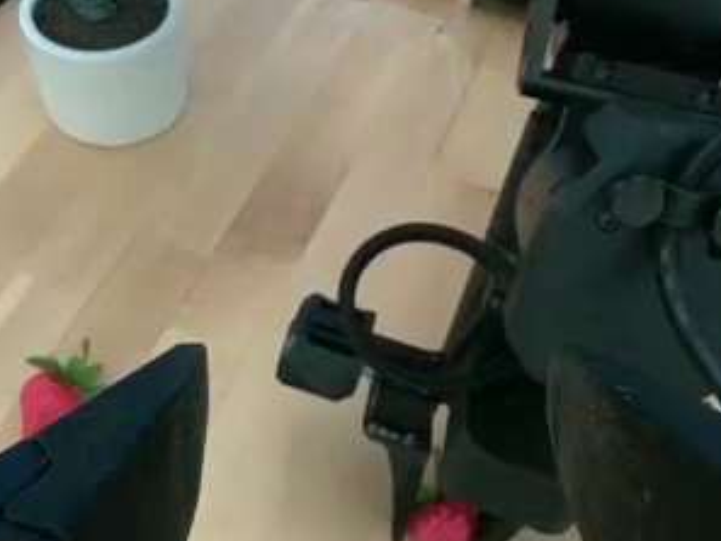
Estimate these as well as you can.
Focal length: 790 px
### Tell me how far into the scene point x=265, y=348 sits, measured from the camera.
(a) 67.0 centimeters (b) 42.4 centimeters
(b)

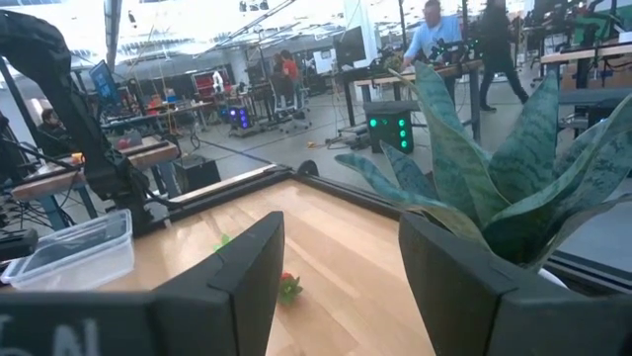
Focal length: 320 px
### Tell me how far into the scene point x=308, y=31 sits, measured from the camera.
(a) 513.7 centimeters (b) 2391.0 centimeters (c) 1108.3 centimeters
(a)

